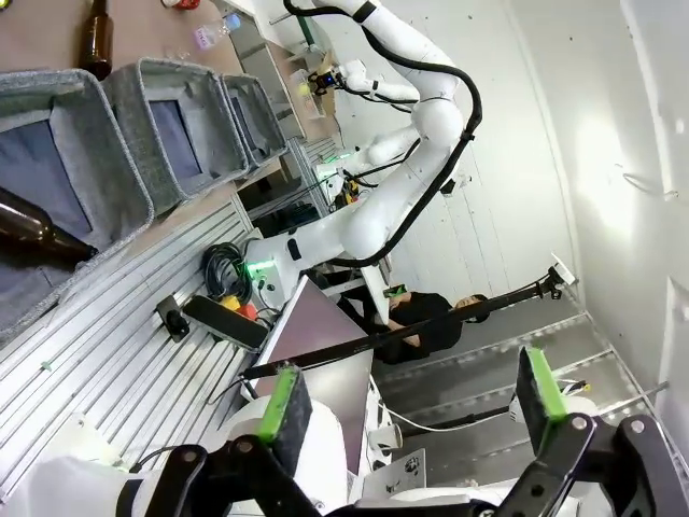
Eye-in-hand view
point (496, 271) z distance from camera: 389.7 cm
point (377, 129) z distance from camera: 347.8 cm
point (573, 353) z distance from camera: 301.7 cm
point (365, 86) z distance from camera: 184.4 cm
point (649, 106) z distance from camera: 151.8 cm
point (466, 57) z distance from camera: 304.1 cm
